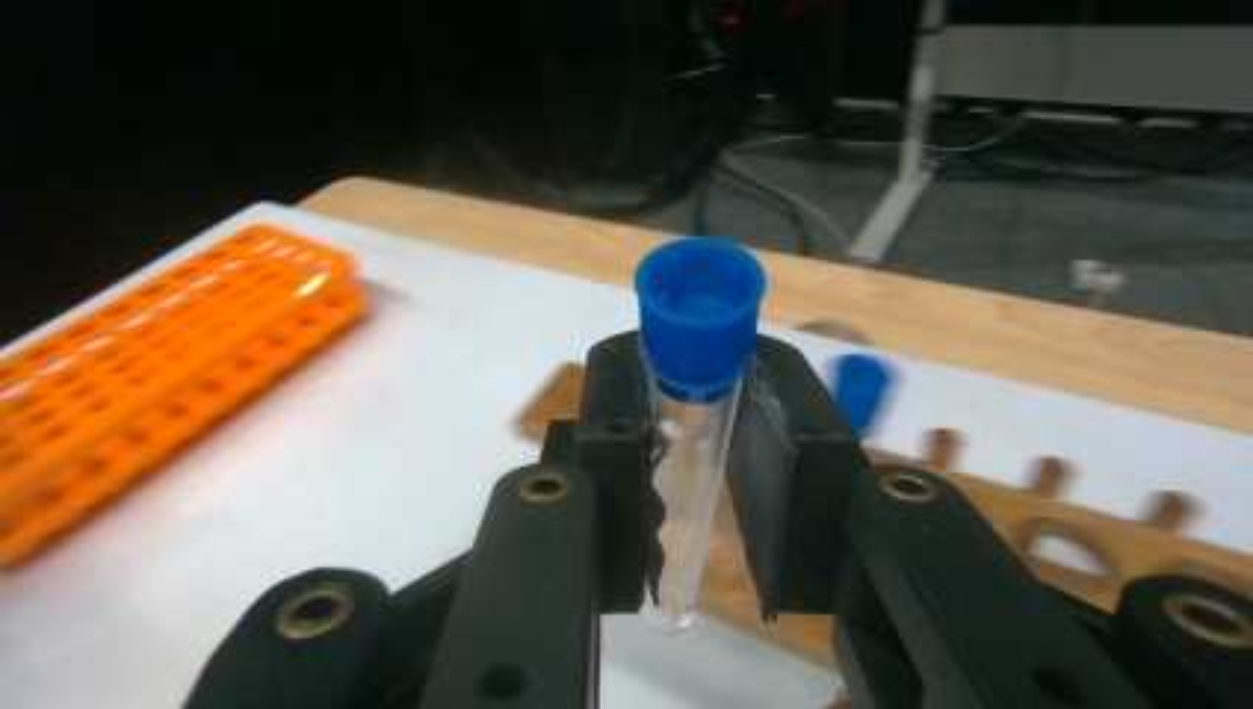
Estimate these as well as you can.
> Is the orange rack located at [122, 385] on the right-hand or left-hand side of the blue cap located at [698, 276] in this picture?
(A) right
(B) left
B
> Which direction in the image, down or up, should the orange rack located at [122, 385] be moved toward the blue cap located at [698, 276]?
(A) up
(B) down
A
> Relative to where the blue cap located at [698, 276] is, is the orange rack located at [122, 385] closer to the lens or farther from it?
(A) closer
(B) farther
B
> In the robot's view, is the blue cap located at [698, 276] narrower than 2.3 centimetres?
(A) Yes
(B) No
A
